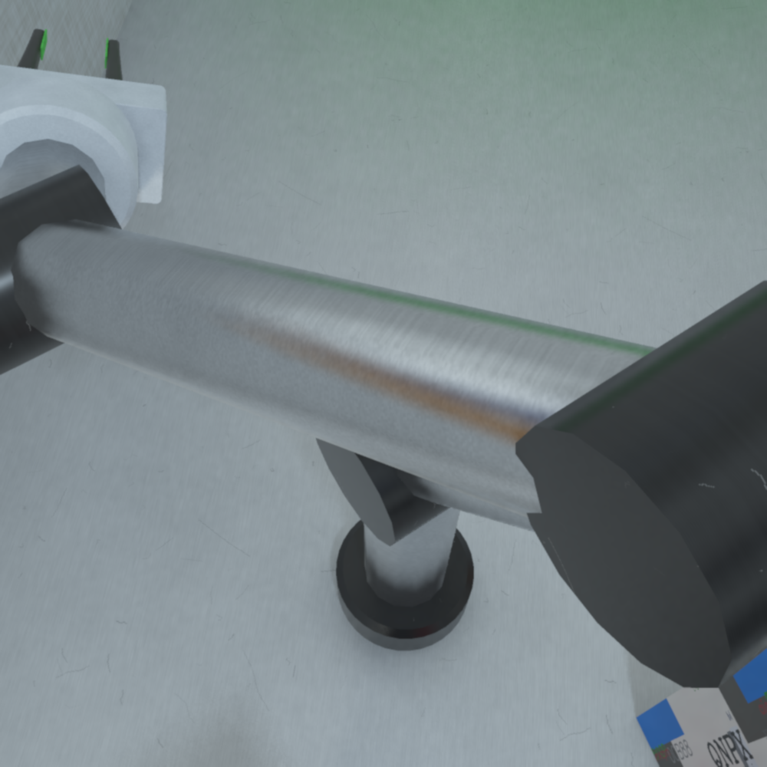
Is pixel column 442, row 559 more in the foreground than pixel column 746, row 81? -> yes
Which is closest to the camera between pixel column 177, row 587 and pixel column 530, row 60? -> pixel column 177, row 587
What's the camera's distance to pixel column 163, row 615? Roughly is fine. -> about 0.50 m
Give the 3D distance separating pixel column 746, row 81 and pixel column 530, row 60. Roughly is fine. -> about 0.18 m
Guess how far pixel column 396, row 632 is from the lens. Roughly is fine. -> about 0.46 m
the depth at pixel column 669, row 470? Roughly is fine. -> about 0.15 m
